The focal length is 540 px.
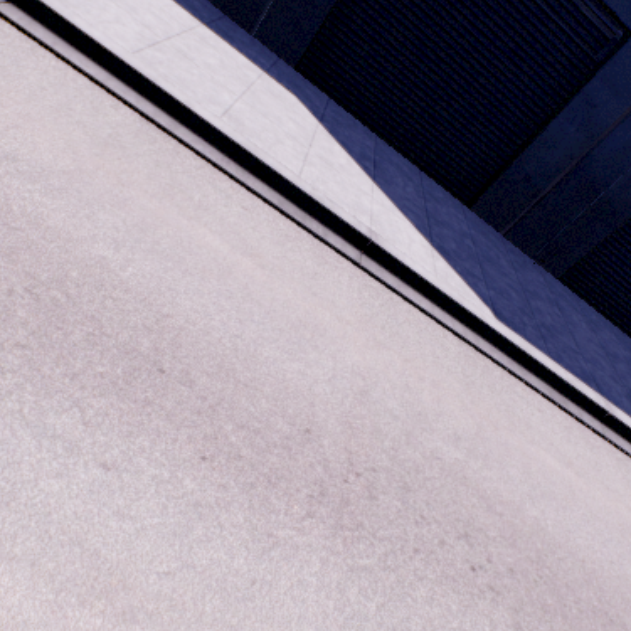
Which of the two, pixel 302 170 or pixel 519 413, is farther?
pixel 302 170

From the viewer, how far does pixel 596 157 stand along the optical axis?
11.7 meters

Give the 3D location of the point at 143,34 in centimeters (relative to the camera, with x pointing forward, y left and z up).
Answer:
(756, 232, 377)

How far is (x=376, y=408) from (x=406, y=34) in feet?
29.7

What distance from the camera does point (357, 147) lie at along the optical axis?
1032 cm

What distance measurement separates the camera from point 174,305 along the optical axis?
4.51m

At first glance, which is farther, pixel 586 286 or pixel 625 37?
pixel 586 286

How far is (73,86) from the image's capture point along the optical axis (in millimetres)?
5998

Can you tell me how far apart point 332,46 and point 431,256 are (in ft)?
18.8

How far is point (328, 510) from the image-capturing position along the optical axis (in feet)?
12.9

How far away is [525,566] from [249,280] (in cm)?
383

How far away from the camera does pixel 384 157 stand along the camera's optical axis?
11.1 metres

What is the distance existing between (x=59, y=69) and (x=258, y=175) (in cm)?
246

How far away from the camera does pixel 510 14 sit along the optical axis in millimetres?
10941

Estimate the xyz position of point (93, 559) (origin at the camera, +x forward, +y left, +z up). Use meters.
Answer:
(2.75, 1.15, -1.28)

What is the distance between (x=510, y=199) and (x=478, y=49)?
10.6 ft

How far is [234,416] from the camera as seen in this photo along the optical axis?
4.04 meters

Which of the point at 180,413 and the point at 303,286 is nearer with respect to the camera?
the point at 180,413

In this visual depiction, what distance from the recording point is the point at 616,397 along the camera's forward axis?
9.53 meters

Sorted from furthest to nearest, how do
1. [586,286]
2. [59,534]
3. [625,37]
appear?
[586,286], [625,37], [59,534]

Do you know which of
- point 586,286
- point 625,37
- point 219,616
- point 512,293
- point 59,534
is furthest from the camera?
point 586,286

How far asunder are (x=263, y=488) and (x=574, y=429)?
609 cm

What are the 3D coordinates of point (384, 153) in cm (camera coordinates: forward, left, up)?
(1124, -142, 327)
